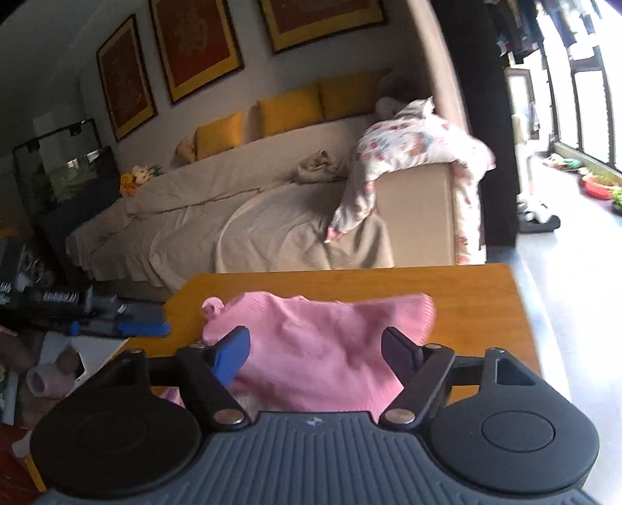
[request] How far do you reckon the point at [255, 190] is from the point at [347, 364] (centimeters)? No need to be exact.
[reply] 142 cm
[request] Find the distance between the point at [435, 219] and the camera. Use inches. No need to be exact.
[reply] 31 in
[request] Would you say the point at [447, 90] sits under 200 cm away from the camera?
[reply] Yep
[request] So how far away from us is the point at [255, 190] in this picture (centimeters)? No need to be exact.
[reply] 153 cm
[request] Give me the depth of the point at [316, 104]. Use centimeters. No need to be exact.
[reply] 140 cm
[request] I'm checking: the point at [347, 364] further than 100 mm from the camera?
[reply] Yep
